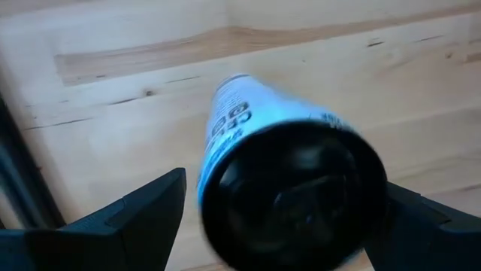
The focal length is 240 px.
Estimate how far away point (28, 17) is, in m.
0.180
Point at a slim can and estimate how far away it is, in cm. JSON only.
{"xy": [291, 187], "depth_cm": 6.7}
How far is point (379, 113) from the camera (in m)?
0.229
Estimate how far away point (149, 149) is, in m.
0.221
